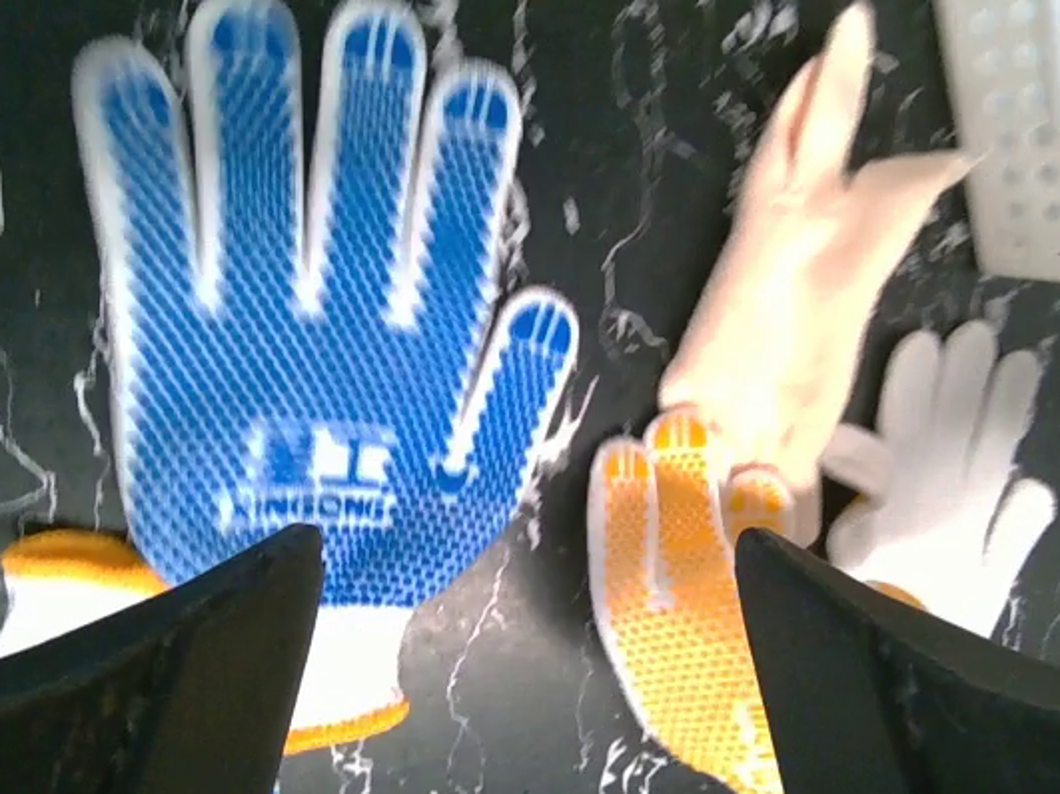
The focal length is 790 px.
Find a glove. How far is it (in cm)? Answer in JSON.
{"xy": [310, 374], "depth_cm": 22.7}
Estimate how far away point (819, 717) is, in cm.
10.7
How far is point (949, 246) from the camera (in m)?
0.335
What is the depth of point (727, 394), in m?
0.282
